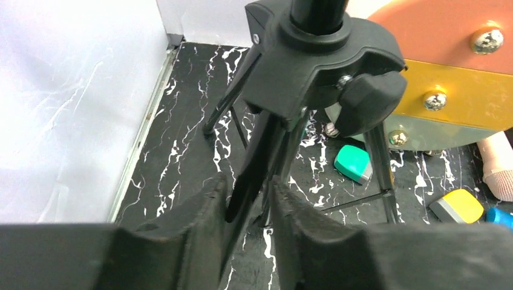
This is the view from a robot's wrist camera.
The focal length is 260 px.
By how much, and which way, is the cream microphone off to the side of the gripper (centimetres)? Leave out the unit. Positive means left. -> -35.4
